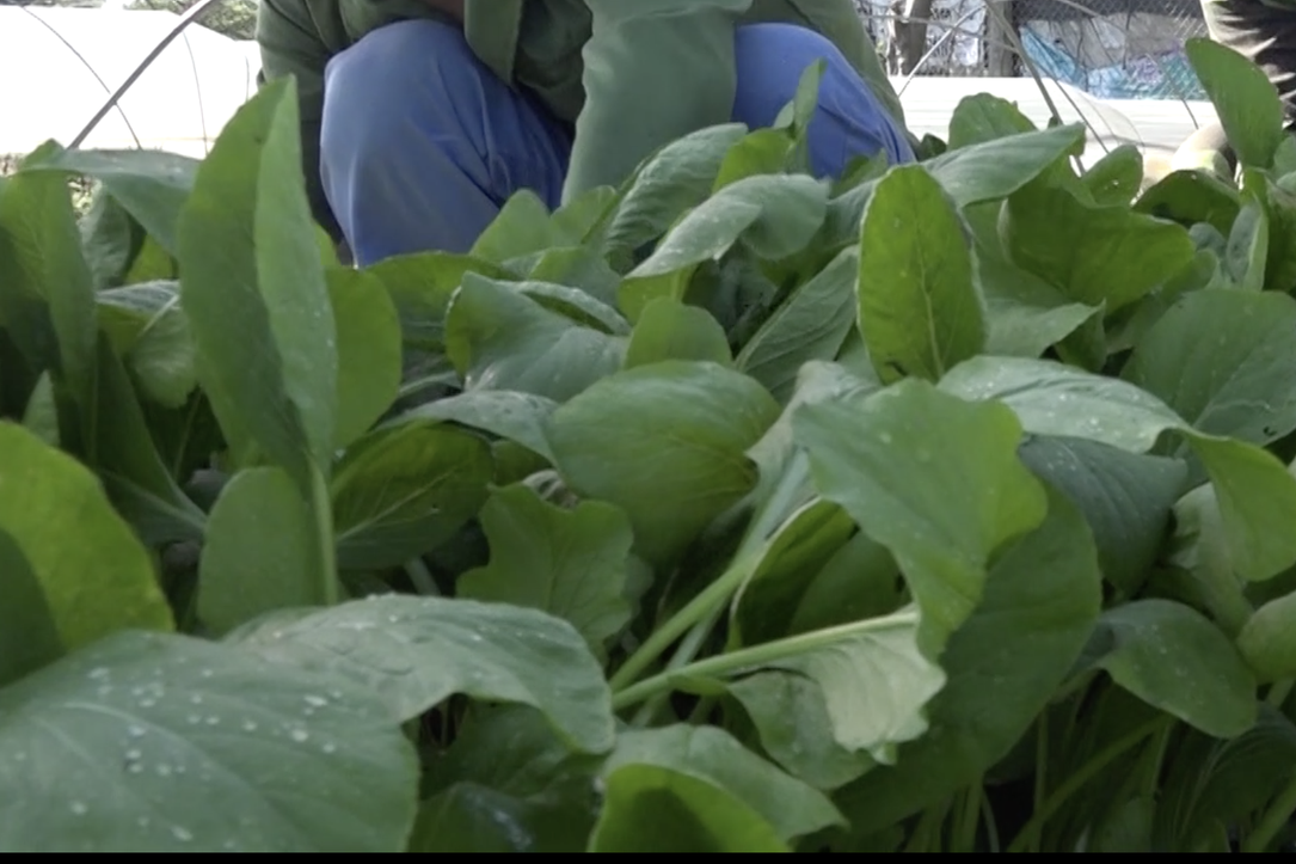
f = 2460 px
distance from camera to the blue trousers @ (505,142) (m):
1.81
